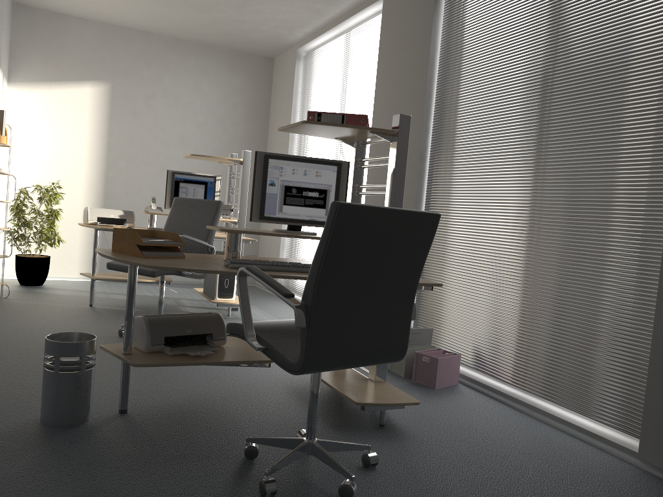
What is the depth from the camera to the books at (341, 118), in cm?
315.7
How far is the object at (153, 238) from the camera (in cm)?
280.8
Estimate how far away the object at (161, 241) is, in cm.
273.7
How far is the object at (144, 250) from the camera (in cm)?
281.1
